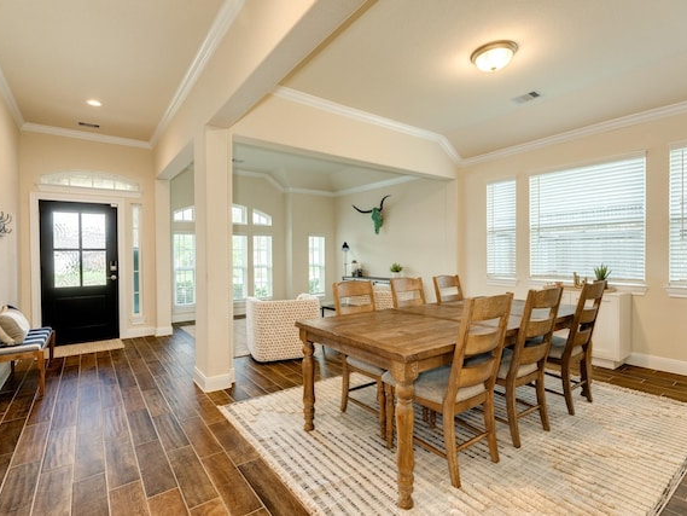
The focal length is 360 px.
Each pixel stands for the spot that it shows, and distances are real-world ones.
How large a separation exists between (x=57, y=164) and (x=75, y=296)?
5.93ft

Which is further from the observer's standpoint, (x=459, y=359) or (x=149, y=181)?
(x=149, y=181)

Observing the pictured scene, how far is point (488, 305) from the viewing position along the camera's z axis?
1.89 meters

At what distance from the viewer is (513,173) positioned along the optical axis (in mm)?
5018

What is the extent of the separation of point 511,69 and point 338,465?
3614 mm

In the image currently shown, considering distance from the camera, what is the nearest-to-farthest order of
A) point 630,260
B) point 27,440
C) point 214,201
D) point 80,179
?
point 27,440, point 214,201, point 630,260, point 80,179

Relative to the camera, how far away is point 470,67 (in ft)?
10.8

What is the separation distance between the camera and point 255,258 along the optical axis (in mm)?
7776

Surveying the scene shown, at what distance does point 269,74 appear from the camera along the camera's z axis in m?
2.38

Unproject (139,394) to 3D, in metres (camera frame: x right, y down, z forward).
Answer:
(-1.86, 1.24, 3.19)

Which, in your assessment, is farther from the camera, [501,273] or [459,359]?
[501,273]

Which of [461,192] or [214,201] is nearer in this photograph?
[214,201]

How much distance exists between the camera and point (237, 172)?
7359 mm

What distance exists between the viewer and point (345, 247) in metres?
8.12

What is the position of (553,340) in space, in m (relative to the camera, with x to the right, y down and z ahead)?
(1.75, 0.69, 3.04)

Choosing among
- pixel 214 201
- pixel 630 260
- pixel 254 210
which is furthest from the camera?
pixel 254 210

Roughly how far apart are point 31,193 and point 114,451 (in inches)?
157

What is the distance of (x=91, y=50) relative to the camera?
9.63ft

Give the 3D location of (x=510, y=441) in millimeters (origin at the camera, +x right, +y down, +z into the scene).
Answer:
(1094, 1207, 2380)

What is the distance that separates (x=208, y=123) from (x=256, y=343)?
7.80ft

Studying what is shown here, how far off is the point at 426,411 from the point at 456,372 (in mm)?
897

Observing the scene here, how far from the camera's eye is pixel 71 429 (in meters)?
2.54

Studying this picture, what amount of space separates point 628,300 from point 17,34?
621cm
